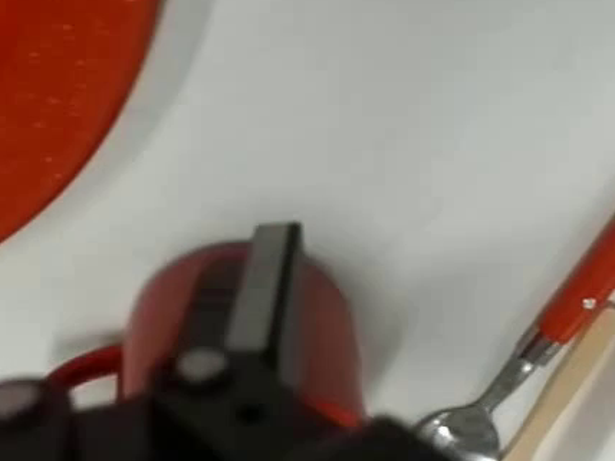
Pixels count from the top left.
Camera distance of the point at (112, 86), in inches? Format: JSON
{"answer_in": 12.3}

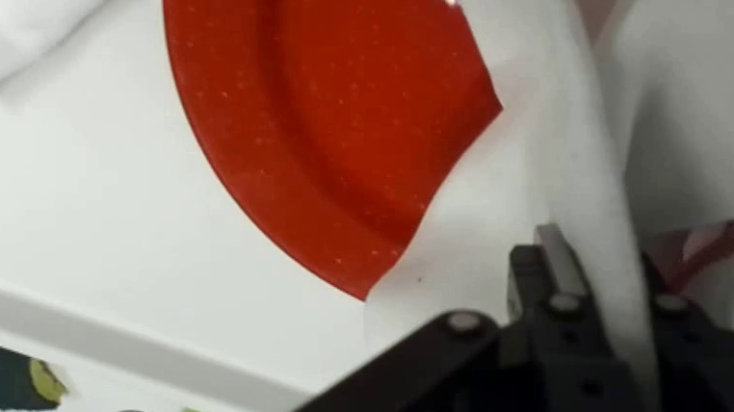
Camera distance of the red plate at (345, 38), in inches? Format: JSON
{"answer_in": 11.2}

